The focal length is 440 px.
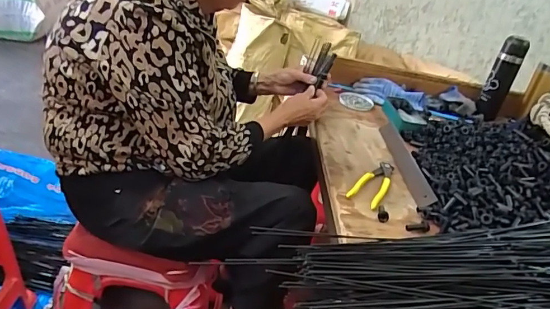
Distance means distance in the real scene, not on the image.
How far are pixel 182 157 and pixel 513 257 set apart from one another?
555mm

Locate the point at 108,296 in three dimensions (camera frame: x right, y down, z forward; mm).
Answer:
(-530, 453, 1420)

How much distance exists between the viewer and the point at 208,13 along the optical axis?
895 millimetres

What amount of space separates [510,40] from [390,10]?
1.525m

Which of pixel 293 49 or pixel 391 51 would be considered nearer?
pixel 293 49

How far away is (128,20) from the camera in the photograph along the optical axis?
2.348 feet

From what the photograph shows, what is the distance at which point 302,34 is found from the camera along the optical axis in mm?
2139

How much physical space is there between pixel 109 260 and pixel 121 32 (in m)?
0.477

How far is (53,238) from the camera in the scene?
1494 mm

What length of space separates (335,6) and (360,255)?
7.236 feet

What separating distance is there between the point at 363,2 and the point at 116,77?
2.212 metres

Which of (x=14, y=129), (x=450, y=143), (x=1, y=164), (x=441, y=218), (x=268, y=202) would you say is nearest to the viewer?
(x=441, y=218)

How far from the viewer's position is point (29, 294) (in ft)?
4.228

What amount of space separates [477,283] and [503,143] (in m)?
0.482

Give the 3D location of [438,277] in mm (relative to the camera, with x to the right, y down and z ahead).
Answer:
(218, 164, 586)

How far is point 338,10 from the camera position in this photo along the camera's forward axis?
8.414 feet

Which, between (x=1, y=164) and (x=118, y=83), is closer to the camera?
(x=118, y=83)

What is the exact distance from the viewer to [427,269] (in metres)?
0.596

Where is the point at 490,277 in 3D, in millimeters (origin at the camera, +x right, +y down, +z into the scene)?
(290, 166, 593)

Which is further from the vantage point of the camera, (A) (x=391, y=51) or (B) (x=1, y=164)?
(A) (x=391, y=51)

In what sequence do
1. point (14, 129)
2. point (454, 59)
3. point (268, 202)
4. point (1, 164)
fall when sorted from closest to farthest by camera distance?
point (268, 202) → point (1, 164) → point (14, 129) → point (454, 59)

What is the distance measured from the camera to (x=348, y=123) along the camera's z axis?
1.043m

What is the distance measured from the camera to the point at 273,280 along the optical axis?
33.89 inches
